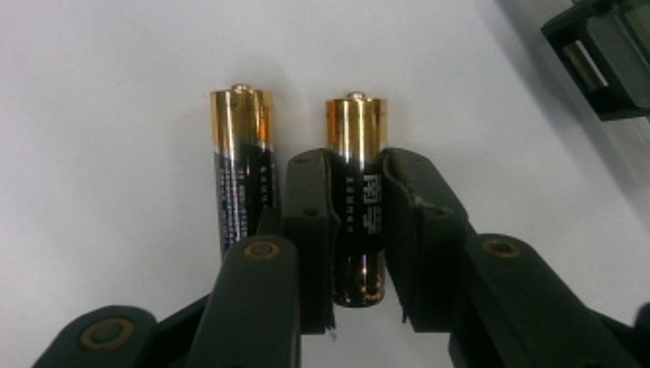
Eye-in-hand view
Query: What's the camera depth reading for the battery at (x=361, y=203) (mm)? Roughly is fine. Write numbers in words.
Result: eighty-eight millimetres
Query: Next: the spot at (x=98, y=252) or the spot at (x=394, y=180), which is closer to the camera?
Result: the spot at (x=394, y=180)
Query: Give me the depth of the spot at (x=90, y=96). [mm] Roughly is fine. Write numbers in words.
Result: one hundred seven millimetres
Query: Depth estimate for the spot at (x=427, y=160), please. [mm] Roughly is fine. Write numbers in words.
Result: ninety-one millimetres
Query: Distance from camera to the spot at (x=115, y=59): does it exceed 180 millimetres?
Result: nope
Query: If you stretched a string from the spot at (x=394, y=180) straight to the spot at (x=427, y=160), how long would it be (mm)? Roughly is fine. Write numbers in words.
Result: eleven millimetres
